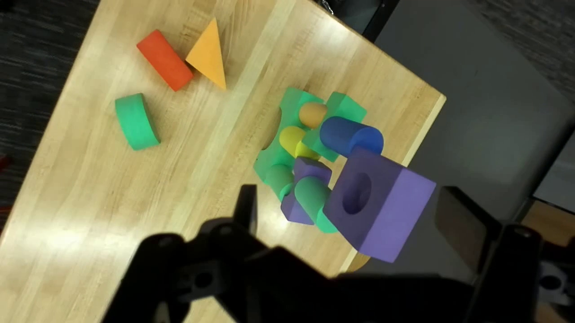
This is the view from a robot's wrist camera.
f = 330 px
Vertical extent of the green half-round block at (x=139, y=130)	4.1 centimetres
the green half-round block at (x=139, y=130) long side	7.6 centimetres
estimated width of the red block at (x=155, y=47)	3.5 centimetres
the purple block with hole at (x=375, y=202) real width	8.0 centimetres
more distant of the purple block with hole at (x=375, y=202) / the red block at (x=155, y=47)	the red block
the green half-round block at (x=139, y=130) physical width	3.9 centimetres
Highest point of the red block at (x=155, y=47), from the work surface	4.0 centimetres
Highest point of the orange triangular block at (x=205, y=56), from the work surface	3.9 centimetres
